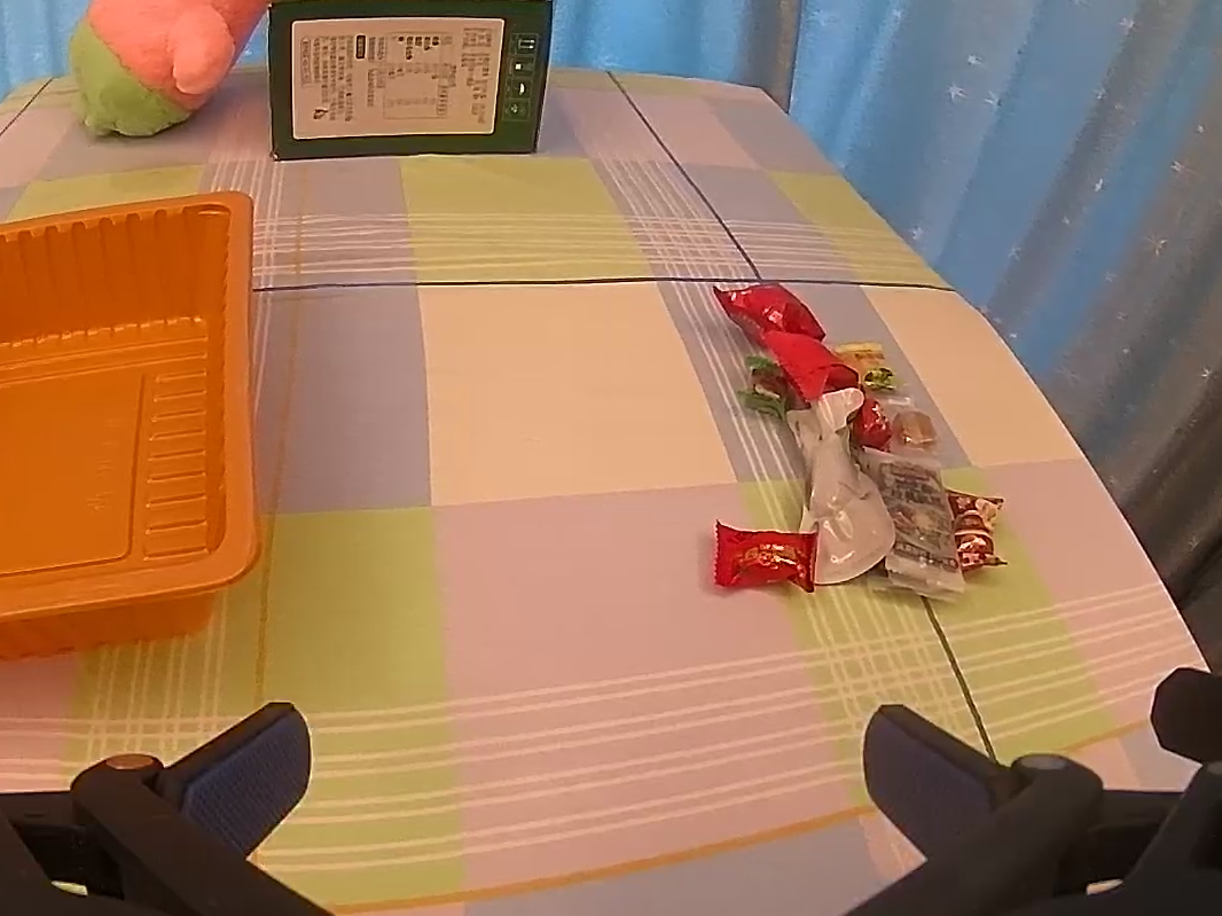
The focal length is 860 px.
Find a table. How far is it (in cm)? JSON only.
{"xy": [521, 376], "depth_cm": 44.3}
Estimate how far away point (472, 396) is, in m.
0.43
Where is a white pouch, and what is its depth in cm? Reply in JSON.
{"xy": [840, 491], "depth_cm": 38.6}
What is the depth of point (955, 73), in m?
0.82
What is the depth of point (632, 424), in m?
0.43
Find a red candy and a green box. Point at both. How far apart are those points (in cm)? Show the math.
Red candy: at (766, 560), depth ≈ 36.1 cm
Green box: at (412, 71), depth ≈ 55.0 cm
Offset in the image plane ≈ 39.0 cm
Depth offset = 55.0 - 36.1 = 18.9 cm
Distance = √(offset in the image plane² + depth offset²) = √(39.0² + 18.9²) = 43.3 cm
